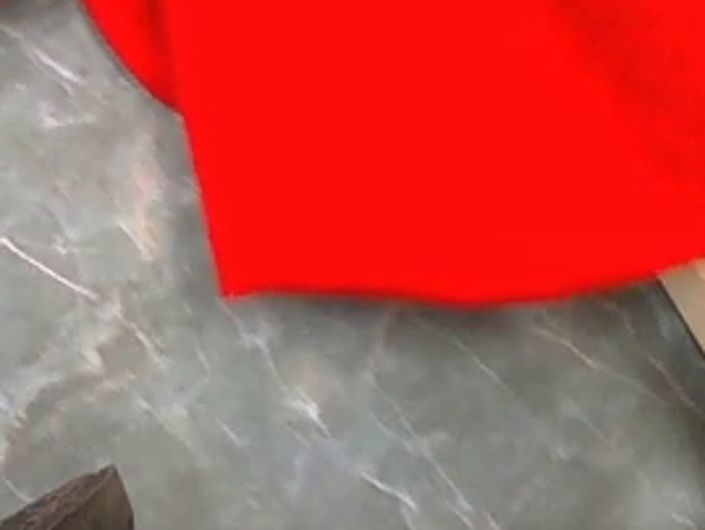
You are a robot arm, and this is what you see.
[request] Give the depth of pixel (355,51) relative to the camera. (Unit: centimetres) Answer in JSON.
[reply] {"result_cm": 17.5}
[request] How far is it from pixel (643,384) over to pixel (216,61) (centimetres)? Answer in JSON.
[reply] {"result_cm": 9.0}
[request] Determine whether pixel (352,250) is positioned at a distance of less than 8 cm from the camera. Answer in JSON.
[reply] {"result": false}
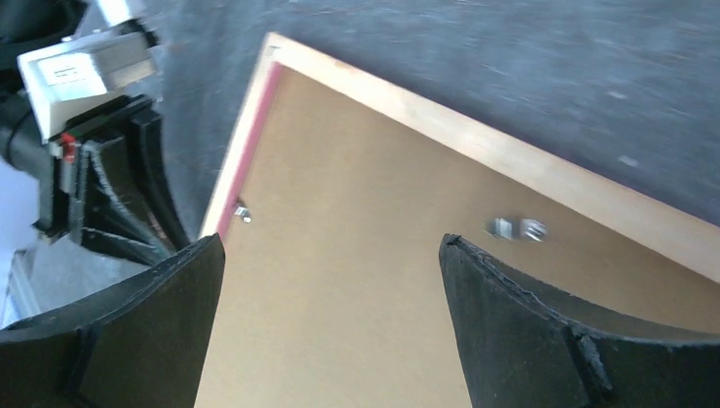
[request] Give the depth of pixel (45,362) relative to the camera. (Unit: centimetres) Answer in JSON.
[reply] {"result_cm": 5.6}
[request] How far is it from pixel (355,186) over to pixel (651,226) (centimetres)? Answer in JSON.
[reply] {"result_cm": 13.1}
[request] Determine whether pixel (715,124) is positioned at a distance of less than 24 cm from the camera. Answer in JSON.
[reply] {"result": true}
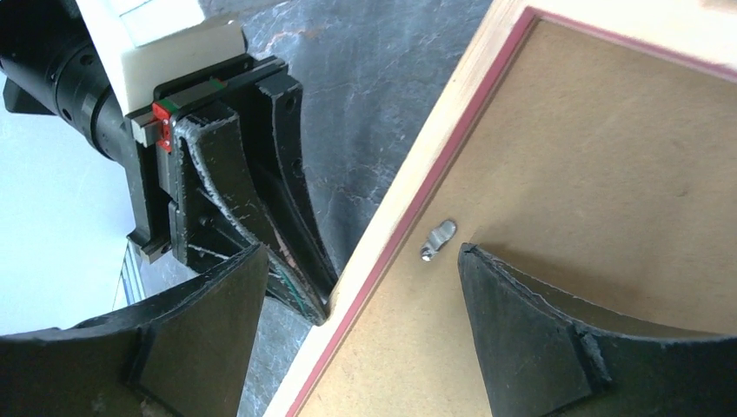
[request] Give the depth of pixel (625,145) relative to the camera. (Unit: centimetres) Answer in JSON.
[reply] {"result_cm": 11.5}
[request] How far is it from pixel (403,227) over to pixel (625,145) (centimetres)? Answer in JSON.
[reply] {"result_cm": 8.9}
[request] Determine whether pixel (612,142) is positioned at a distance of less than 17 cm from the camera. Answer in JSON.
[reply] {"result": true}
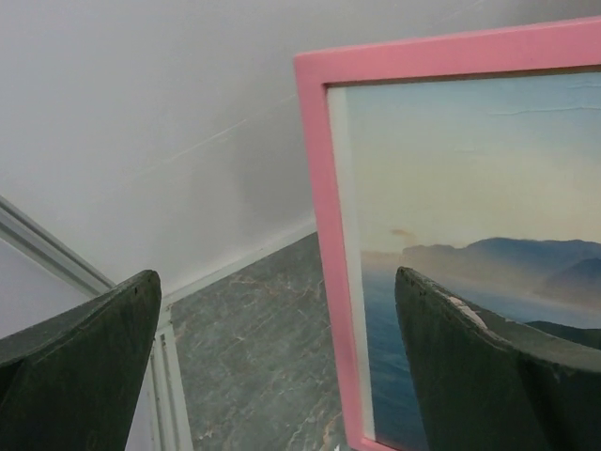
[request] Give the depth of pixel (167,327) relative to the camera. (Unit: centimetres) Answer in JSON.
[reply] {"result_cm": 67.0}
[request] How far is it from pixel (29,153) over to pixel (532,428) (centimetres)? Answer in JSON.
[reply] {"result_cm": 55.9}
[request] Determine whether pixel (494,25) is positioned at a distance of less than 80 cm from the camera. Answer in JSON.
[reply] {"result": true}
